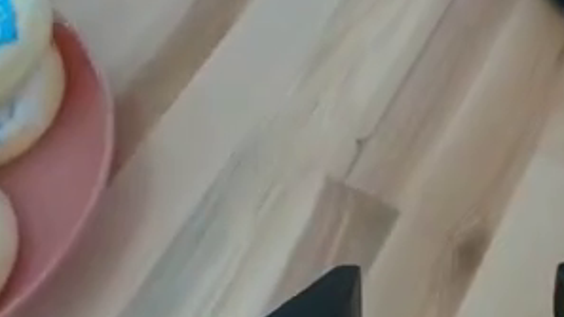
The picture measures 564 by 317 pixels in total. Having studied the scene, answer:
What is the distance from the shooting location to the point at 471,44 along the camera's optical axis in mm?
322

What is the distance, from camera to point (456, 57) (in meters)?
0.319

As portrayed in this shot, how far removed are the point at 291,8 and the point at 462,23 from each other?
0.094 meters

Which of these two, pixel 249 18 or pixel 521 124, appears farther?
pixel 249 18

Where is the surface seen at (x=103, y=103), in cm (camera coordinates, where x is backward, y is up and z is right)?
(-31.0, 2.5, -8.0)

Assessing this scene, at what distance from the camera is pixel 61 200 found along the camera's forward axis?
29.5 cm

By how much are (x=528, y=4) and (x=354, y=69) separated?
0.106 meters

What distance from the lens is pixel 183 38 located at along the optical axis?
34.9 centimetres

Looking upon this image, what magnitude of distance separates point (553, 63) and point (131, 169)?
0.221 meters

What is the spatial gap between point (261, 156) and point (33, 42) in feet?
0.353

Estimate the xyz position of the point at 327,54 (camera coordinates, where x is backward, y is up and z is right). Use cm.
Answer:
(-33.2, 5.5, 2.6)

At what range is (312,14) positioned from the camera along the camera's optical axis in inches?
13.60

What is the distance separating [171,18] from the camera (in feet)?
1.170

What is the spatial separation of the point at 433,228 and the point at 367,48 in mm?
107

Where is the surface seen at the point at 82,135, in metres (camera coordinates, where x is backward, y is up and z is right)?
(-0.311, 0.010, -0.090)

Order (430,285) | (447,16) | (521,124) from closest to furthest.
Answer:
1. (430,285)
2. (521,124)
3. (447,16)

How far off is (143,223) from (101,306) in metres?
0.041

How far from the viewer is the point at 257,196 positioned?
300 millimetres

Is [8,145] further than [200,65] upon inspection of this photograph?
No

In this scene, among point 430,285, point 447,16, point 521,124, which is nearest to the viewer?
point 430,285

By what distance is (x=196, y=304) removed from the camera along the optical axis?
0.281 metres

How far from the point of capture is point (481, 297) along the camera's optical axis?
26.1cm
